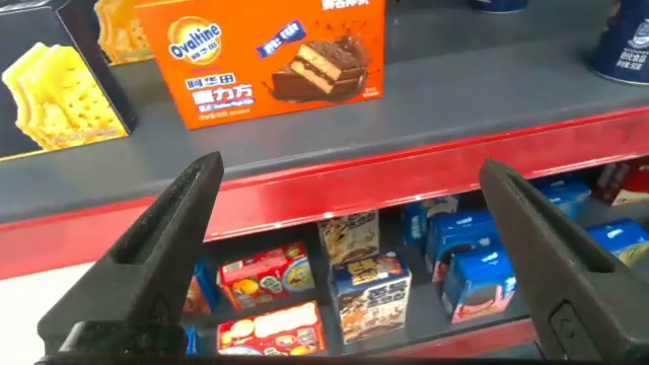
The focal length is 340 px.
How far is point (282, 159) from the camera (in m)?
0.25
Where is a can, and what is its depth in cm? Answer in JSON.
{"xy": [619, 60], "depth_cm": 28.6}
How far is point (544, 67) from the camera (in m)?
0.32
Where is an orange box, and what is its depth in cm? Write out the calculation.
Position in the image: (260, 59)
Endpoints: (158, 64), (382, 64)
Apparent span = 382 - 158 = 224 px
Real span: about 17.3 cm
Depth = focal length * real span / apparent span = 340 * 17.3 / 224 = 26.3 cm
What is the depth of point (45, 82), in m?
0.25
